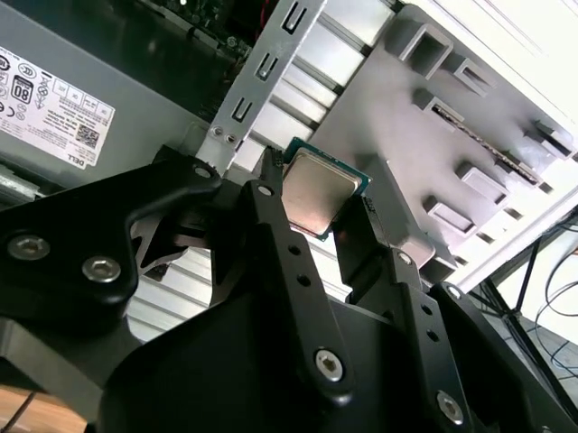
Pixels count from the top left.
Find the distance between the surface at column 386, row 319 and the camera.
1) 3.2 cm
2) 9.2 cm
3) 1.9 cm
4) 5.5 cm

2

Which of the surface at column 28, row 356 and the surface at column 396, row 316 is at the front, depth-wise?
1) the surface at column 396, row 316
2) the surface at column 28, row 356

2

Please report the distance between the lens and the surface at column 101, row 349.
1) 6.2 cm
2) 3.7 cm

1

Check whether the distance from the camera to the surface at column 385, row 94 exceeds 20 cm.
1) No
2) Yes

2

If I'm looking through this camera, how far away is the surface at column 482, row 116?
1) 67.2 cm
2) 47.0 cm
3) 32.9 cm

3

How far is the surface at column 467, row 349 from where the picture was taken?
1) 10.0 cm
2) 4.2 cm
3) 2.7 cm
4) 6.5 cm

1

